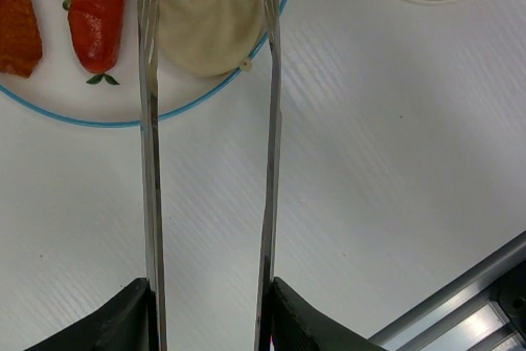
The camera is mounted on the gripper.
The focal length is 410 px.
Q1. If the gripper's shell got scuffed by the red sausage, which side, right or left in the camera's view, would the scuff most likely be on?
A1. left

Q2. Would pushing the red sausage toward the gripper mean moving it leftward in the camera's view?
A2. no

